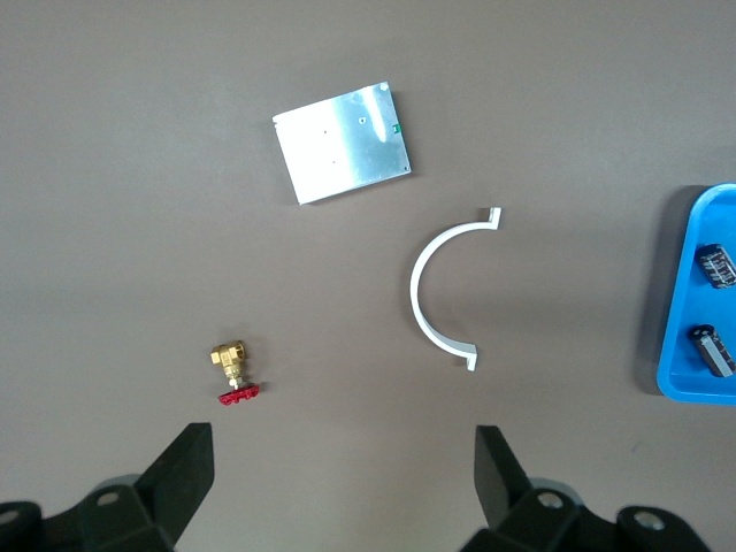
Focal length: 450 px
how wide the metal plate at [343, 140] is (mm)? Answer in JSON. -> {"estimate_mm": 131}
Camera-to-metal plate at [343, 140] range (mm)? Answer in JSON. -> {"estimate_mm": 485}
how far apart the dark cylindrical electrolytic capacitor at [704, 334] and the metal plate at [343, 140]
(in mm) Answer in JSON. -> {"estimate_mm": 483}
